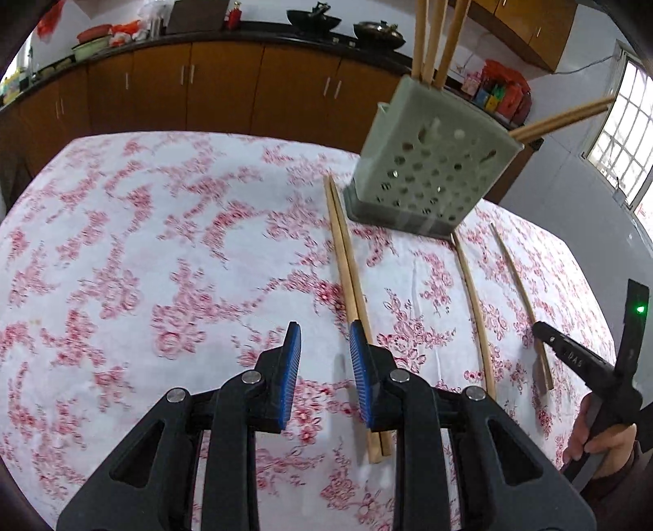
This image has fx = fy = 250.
[request] Given the spot at pixel (325, 246) and the spot at pixel (348, 370), return the one farther from the camera.
A: the spot at pixel (348, 370) B: the spot at pixel (325, 246)
[reply] B
[request] Which of the spot at pixel (435, 151) and the spot at pixel (357, 213) is at the front, depth-wise?
A: the spot at pixel (357, 213) B: the spot at pixel (435, 151)
[reply] B
[request] Please verify whether the lens is less than 3.6 inches from the spot at pixel (277, 399).
A: Yes B: No
[reply] A
[request] Depth estimate for the spot at pixel (282, 443), please.
A: 7.5 inches B: 4.3 inches
[reply] B
[request] How far away from the viewer does the spot at pixel (507, 298) sit?
A: 5.0 inches B: 17.0 inches C: 2.7 inches D: 9.3 inches
[reply] D
